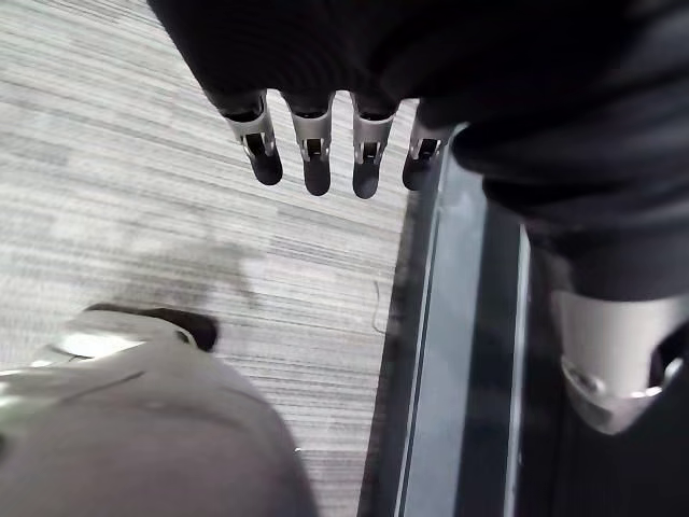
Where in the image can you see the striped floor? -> (163, 193)
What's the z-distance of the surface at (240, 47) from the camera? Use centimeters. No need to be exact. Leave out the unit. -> 7
